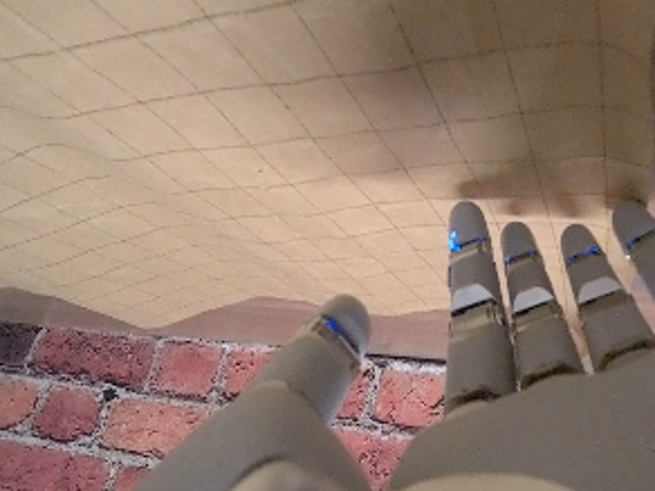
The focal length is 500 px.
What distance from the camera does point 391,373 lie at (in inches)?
22.06

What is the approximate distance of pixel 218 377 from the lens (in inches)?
25.94

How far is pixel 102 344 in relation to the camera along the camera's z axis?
76.2 cm

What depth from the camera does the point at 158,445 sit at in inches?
26.21

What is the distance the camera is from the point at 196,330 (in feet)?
2.065

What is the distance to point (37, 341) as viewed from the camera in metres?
0.810

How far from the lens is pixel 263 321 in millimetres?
508

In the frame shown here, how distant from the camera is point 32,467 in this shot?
734mm
